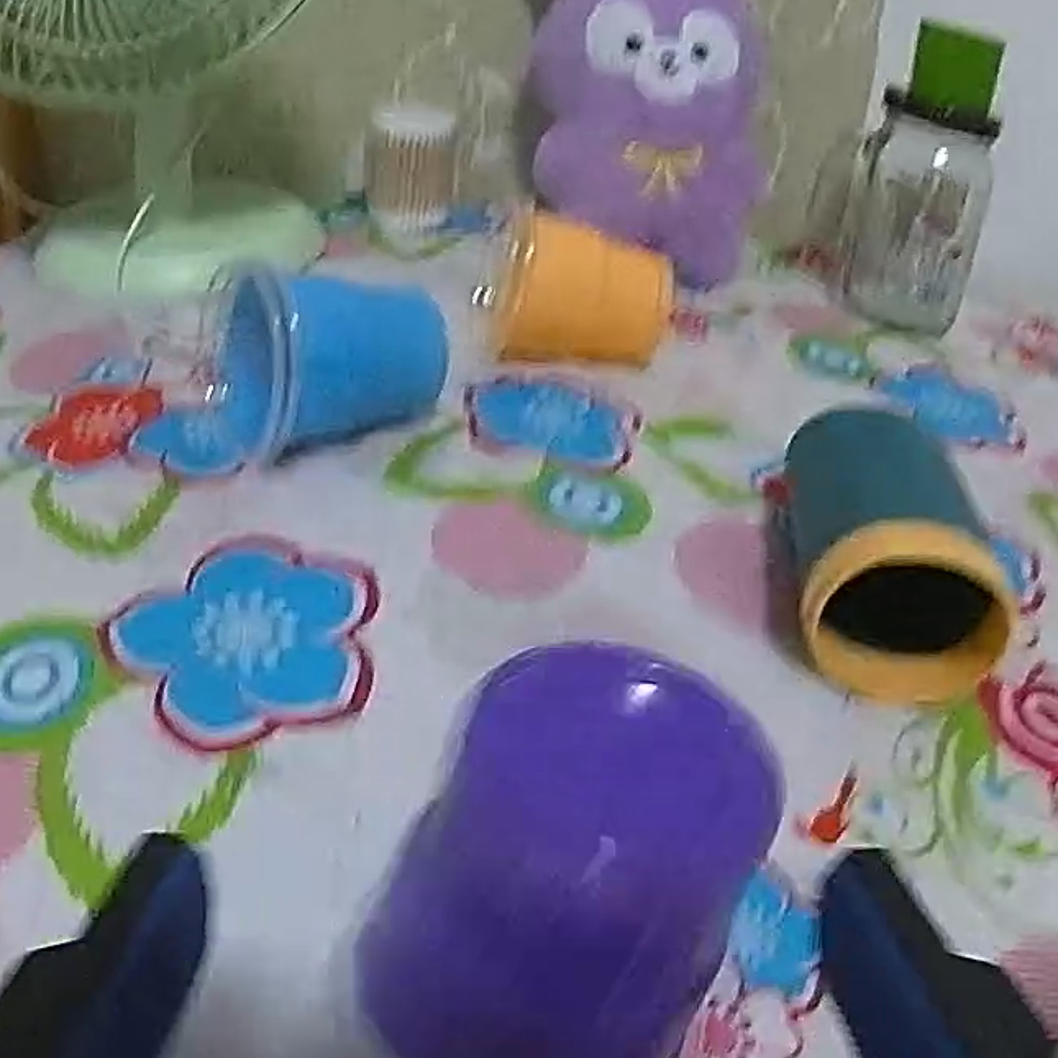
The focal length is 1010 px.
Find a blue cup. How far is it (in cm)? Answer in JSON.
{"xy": [317, 360], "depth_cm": 34.6}
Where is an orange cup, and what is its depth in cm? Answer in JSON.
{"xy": [573, 294], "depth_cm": 42.9}
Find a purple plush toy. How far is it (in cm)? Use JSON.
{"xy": [645, 56], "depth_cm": 51.5}
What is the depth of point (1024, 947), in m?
0.22
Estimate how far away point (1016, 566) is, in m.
0.37
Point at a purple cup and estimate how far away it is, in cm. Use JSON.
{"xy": [663, 812], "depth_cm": 15.5}
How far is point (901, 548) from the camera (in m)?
0.27
